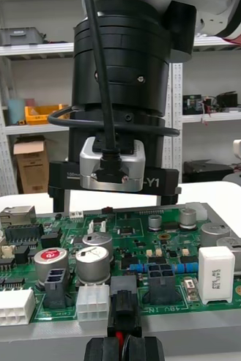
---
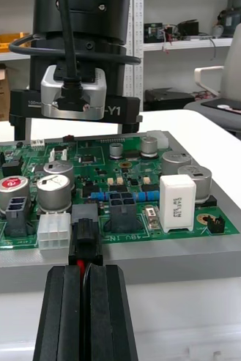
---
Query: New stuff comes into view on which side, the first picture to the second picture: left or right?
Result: right
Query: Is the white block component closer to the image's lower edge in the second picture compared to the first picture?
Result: no
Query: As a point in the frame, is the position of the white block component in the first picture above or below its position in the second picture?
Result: below
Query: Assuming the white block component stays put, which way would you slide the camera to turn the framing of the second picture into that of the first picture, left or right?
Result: left
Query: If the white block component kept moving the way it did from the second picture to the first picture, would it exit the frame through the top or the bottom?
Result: the bottom
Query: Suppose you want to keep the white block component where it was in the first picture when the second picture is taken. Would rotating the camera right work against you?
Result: yes
